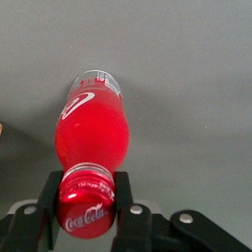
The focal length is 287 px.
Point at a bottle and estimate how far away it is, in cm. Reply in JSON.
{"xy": [91, 129], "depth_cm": 16.9}
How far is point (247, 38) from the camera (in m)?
0.296
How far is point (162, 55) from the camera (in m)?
0.297
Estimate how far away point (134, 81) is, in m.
0.303
